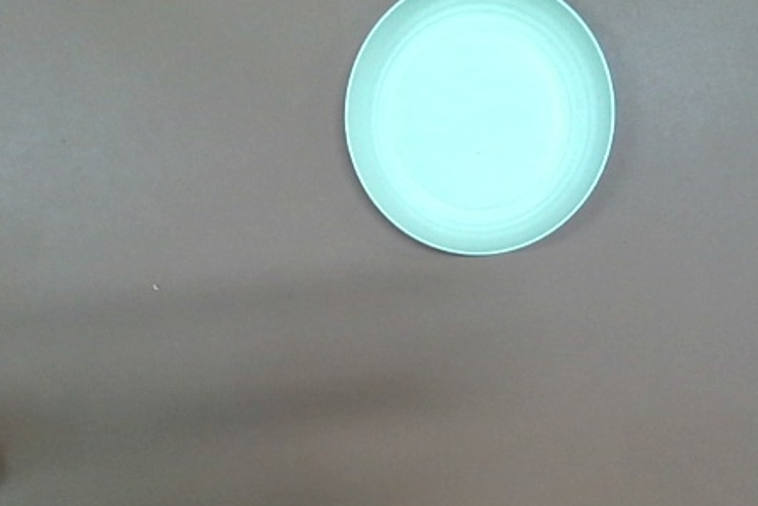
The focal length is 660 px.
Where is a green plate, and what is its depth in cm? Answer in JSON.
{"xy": [477, 114], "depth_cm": 56.1}
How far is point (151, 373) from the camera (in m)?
0.64
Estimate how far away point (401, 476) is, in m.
0.66
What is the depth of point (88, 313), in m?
0.62
